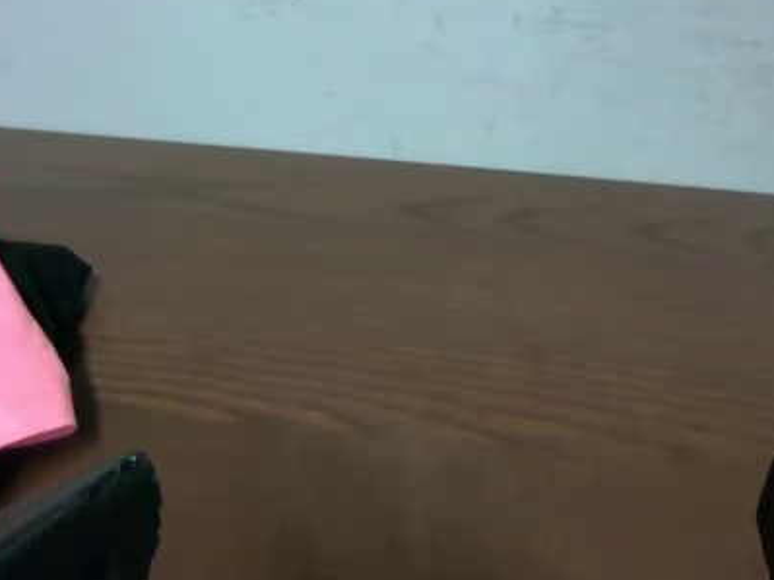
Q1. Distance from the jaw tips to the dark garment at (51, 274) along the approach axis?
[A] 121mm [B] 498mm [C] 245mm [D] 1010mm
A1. C

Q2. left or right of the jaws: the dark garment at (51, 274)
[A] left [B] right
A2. A

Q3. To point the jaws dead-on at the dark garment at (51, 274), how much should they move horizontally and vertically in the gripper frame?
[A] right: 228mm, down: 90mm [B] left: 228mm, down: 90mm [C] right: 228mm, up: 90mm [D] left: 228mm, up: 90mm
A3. B

